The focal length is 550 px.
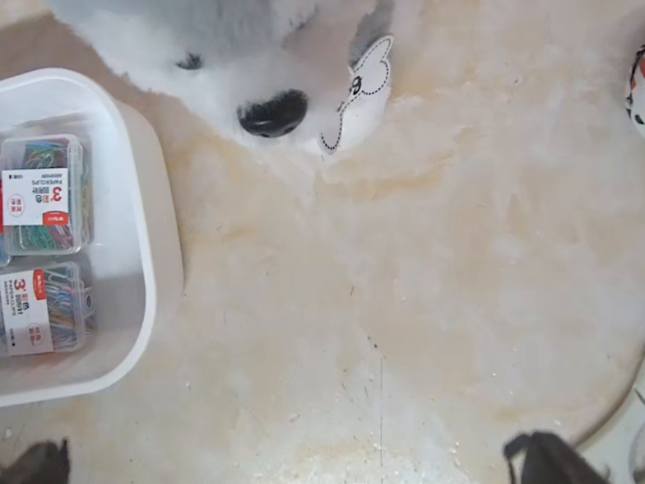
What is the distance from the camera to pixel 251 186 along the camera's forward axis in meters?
0.34

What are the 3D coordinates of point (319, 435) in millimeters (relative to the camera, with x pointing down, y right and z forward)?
(105, -3, 347)

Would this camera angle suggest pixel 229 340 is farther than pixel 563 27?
Yes

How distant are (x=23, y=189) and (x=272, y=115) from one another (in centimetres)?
24.2

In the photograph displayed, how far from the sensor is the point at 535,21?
0.997ft

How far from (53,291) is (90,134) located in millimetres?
97

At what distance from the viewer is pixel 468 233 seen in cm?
32.2

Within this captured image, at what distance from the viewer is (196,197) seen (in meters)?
0.35

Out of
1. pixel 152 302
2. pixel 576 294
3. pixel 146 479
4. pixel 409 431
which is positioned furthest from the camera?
pixel 146 479

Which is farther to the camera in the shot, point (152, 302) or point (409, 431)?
point (409, 431)

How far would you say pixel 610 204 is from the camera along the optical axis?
308 millimetres

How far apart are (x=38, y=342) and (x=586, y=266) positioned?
32.5 centimetres

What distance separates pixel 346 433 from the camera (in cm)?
34.4

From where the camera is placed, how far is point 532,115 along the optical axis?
31.0 cm

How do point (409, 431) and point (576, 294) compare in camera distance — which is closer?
point (576, 294)

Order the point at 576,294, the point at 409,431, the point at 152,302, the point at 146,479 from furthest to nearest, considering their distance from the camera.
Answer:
the point at 146,479 > the point at 409,431 > the point at 576,294 > the point at 152,302

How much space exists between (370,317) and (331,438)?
7.2 cm

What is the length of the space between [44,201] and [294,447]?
0.21 metres

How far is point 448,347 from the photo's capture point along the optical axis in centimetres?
32.9

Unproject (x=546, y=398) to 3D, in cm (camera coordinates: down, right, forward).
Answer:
(7.7, 12.1, 32.3)

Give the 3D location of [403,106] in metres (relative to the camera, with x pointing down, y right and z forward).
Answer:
(-0.075, 0.047, 0.321)

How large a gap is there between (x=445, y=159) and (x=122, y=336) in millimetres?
224

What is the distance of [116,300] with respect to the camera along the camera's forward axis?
35.8cm
